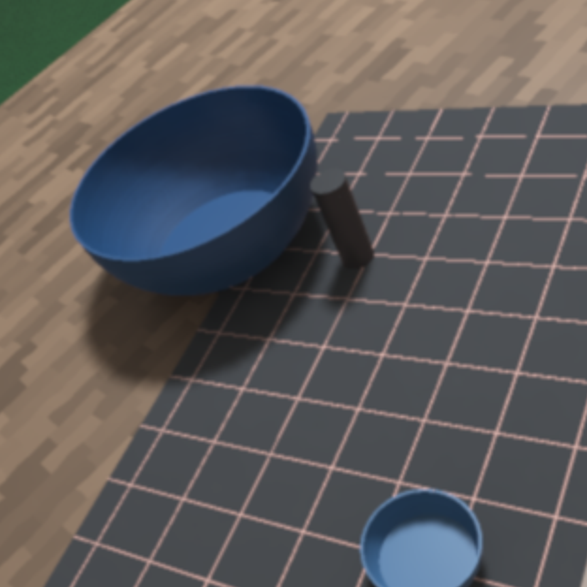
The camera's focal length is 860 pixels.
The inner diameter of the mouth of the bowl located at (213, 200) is 16.6 centimetres.
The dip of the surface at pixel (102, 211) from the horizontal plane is 73 deg.
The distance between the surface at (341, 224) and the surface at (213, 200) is 15.3 centimetres.
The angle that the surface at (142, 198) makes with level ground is 57 deg.
